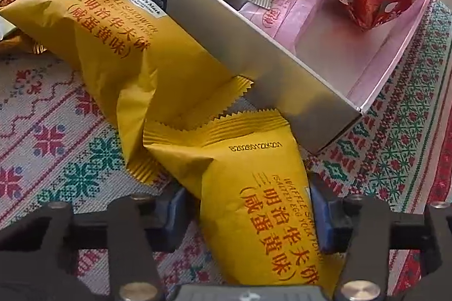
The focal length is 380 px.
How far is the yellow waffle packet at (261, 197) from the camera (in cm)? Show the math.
Real size ~ 3.7 cm
Opposite edges: (200, 220), (307, 181)
Size in the image = sqrt((307 - 200)**2 + (220 - 181)**2) = 114 px
Depth = focal length * real size / size in the image = 380 * 3.7 / 114 = 12.3 cm
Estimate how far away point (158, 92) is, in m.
0.145
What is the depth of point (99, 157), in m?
0.159
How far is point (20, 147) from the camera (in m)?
0.148
